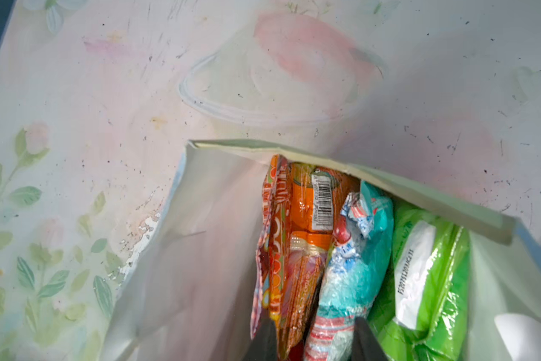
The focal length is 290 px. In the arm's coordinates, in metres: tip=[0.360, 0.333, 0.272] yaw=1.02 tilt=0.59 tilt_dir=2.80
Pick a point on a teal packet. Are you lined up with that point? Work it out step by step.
Teal packet: pixel (354, 281)
Spot straight below the gripper: (337, 237)
Gap right in the image ≈ 0.016 m
Gap up in the image ≈ -0.002 m
Image right, in the arm's axes = (cos(yaw), sin(yaw)) = (cos(1.02), sin(1.02)) = (0.523, 0.852)
Image up, in the arm's axes = (-sin(yaw), cos(yaw)) = (-0.852, 0.523)
Move = gap right × image right + gap up × image up = 0.016 × (0.523, 0.852) + (-0.002) × (-0.852, 0.523) = (0.010, 0.013) m
New position = tip + move = (0.360, 0.333) + (0.010, 0.013) = (0.370, 0.346) m
Length of the move = √(0.010² + 0.013²) = 0.016 m
Lined up (within 0.02 m)? 0.016 < 0.02, so yes
